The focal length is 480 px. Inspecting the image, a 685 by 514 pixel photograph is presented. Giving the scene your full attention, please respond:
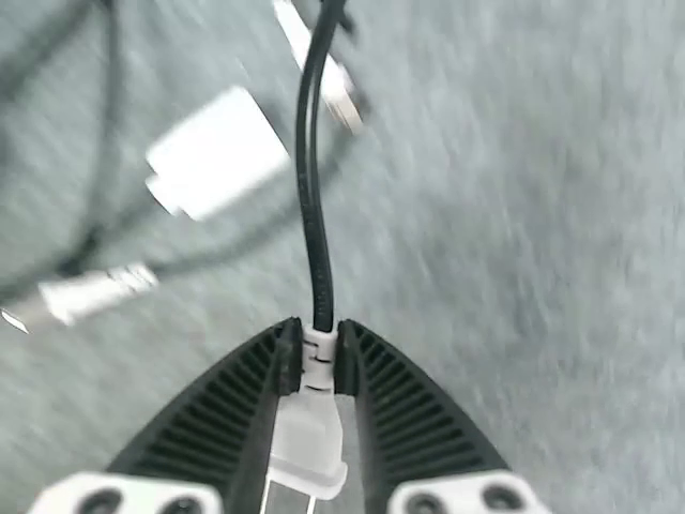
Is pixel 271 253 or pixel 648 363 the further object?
pixel 648 363

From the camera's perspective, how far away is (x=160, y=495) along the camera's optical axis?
0.231 feet

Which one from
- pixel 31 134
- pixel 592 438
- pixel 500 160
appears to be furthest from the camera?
pixel 592 438

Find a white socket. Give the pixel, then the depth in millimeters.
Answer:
(215,150), 194 millimeters

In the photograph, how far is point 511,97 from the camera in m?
0.236

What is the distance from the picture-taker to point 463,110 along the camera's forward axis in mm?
232

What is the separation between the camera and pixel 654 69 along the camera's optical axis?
0.249 metres

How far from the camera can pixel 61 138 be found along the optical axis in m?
0.201

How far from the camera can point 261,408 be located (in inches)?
3.77

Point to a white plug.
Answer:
[308,429]

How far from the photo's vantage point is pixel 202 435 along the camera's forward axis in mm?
87

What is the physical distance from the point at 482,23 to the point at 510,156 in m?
0.064

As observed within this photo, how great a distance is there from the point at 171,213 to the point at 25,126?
0.218 feet

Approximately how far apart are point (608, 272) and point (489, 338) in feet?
0.242

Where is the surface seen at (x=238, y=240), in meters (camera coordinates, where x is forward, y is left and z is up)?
(0.219, 0.052, 0.008)

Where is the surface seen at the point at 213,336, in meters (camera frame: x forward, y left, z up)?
(0.222, 0.064, -0.036)

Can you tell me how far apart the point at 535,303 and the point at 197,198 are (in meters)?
0.174

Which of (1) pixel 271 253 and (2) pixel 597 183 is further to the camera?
(2) pixel 597 183

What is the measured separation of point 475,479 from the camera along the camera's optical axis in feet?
0.252
